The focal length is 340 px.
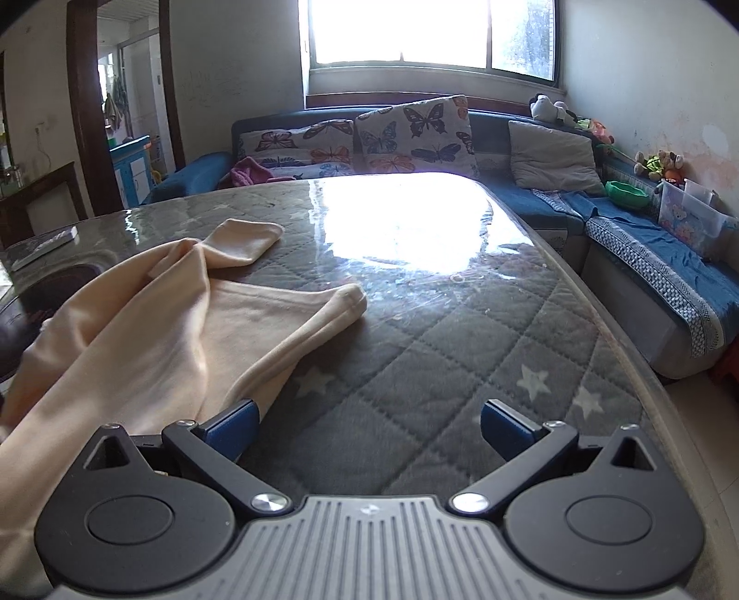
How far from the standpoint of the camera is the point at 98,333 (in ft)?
0.529

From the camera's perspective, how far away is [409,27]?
193.8cm

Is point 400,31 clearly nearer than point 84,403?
No

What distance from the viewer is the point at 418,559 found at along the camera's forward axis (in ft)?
0.145

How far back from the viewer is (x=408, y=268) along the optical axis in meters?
0.290

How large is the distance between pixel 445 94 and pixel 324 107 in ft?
3.354

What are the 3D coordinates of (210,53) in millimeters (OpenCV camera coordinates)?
(-933, -1547, 1383)

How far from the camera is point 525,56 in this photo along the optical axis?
6.781 ft

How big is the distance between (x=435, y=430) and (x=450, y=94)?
2.745m

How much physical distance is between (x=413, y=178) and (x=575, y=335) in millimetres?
385

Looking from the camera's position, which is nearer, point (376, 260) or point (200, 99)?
point (376, 260)

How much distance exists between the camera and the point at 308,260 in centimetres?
30.8

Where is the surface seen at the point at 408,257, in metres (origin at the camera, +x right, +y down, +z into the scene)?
(0.034, -0.056, 0.305)

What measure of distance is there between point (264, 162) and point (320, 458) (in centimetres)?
171.4

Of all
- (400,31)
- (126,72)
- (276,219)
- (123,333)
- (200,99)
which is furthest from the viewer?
(126,72)

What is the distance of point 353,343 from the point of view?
21.9 cm

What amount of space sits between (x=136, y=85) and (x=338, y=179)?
4.389m

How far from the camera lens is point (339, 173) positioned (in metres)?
1.548

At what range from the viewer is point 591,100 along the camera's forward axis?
1852 millimetres

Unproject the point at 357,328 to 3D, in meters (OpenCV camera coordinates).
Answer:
(-0.009, 0.006, 0.230)

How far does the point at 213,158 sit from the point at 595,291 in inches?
78.25

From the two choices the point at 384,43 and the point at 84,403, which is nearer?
the point at 84,403

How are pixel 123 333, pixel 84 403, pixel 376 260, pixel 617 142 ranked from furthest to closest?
pixel 617 142
pixel 376 260
pixel 123 333
pixel 84 403
